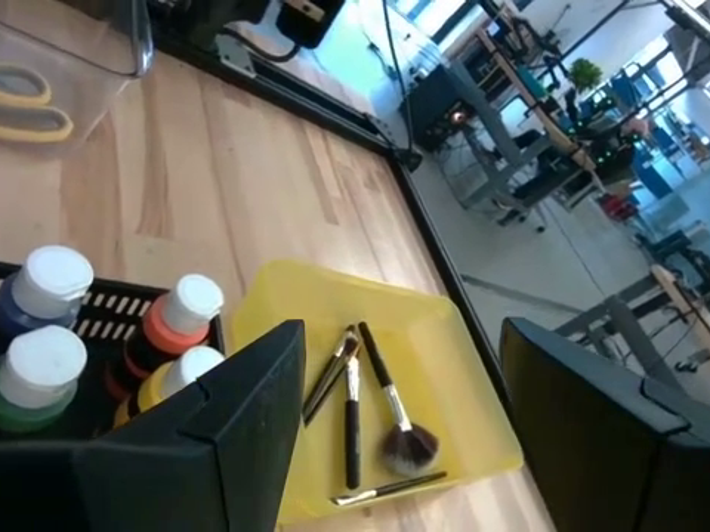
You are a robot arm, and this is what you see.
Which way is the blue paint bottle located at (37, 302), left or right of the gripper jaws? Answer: left
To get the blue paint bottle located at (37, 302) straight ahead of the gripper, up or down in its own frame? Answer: down
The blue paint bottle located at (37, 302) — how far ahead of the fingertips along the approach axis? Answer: roughly 92 millimetres
